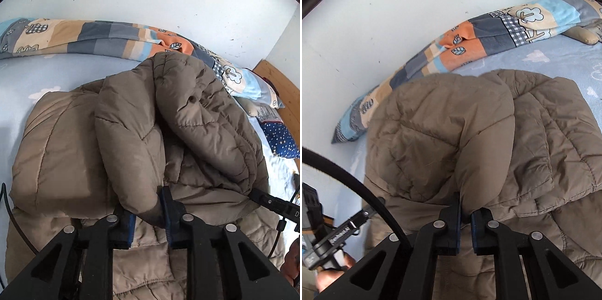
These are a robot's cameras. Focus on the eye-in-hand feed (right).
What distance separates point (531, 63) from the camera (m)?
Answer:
About 0.318 meters.
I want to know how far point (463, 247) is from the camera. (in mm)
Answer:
About 151 millimeters.
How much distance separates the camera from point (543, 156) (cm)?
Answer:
About 11.9 centimeters.
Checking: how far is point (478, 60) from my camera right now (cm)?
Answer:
About 47.1 centimeters.
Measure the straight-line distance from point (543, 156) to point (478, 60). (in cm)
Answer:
About 50.3 centimeters.
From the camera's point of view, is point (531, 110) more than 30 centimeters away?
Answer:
No.
